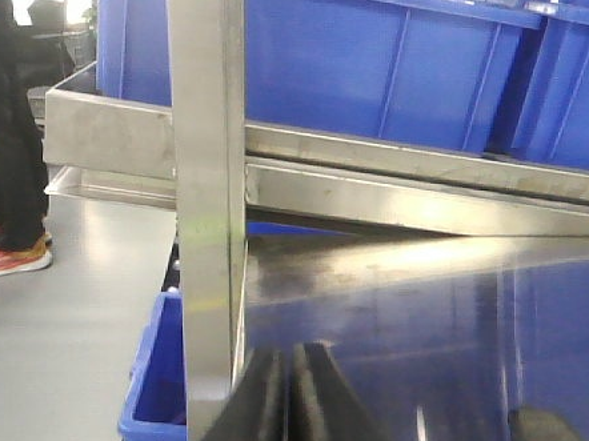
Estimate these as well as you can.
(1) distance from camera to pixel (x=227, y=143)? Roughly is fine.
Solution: It's about 60 cm away.
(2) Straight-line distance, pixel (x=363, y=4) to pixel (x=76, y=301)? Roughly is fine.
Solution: Around 163 cm, point to point.
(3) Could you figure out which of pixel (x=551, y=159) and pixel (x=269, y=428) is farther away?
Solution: Pixel (x=551, y=159) sits farther back.
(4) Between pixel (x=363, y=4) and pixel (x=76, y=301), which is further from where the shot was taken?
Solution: Pixel (x=76, y=301) sits farther back.
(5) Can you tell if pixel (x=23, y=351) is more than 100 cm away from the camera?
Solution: yes
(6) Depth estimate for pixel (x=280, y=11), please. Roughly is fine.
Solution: Its depth is about 69 cm.
